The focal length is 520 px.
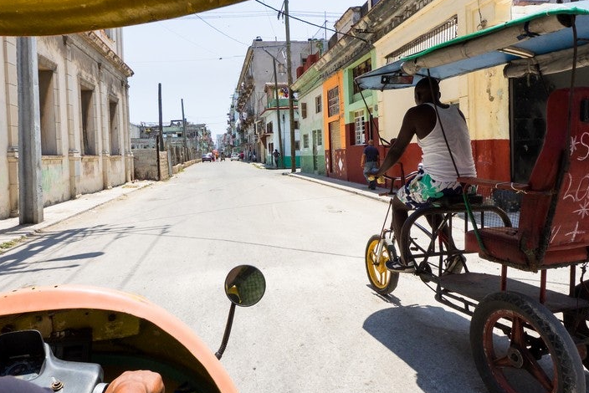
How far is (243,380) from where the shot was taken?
132 inches

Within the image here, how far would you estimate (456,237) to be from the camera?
26.1ft

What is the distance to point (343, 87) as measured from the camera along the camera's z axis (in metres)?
21.7

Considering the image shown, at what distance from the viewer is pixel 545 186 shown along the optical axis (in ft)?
9.43

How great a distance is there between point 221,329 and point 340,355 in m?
1.06

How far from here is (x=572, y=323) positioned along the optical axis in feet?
10.8

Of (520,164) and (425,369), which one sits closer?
(425,369)

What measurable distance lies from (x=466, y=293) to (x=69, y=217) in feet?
35.5

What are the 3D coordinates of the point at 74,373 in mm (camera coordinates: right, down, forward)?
(-626, 502, 1433)

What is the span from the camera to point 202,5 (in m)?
1.20

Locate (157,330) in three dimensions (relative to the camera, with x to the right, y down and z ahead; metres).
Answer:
(-0.47, 0.46, 1.75)

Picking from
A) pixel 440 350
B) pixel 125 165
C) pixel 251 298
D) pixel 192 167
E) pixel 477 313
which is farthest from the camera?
pixel 192 167

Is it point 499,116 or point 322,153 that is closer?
point 499,116

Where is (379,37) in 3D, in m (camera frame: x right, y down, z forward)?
(2.73, -5.17, 17.48)

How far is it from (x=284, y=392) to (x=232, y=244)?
486cm

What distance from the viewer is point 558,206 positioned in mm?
2851

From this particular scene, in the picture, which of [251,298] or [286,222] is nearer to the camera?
[251,298]

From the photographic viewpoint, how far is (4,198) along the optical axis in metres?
12.1

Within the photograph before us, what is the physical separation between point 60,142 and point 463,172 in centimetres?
1505

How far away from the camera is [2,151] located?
477 inches

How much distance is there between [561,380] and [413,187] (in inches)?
86.2

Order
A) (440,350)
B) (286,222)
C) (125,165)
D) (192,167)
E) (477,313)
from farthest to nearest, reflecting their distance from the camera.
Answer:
(192,167) > (125,165) > (286,222) > (440,350) > (477,313)

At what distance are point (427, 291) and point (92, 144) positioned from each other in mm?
18470
